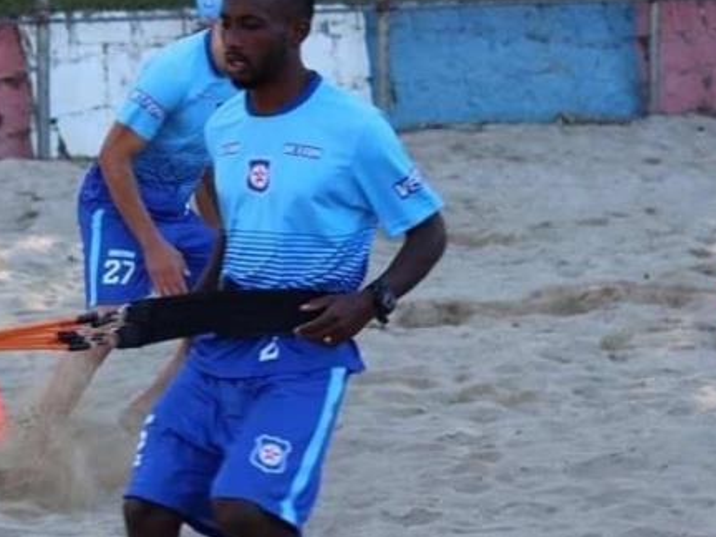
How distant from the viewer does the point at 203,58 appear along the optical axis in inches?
521

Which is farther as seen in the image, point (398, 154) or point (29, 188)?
point (29, 188)

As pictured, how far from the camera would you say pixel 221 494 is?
946 centimetres

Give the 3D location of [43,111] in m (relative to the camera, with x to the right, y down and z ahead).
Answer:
(-1.83, -0.91, 25.62)

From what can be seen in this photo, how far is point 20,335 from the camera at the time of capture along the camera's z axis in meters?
11.6

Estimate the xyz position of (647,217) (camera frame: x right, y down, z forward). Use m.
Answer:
(1.55, -0.27, 23.53)

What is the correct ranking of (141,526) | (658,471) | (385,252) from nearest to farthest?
1. (141,526)
2. (658,471)
3. (385,252)

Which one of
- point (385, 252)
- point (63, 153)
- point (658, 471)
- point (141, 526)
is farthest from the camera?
point (63, 153)

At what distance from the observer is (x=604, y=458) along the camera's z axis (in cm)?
1423

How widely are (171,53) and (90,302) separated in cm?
141

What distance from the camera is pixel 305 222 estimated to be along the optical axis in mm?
9944

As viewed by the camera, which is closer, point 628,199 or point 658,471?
point 658,471

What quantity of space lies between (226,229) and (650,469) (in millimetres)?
3989

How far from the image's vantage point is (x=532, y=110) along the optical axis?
2934 cm

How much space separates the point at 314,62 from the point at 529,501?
1422 centimetres

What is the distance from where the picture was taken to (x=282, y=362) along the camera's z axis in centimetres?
991

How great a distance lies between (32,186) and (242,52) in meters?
14.5

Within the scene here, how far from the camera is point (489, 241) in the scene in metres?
22.5

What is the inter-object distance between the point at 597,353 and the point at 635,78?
502 inches

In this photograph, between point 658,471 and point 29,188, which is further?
point 29,188

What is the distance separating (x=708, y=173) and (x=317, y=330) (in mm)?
17083

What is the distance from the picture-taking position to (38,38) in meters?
25.4

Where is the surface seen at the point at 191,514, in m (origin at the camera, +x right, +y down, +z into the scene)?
(-0.37, 0.55, 9.77)
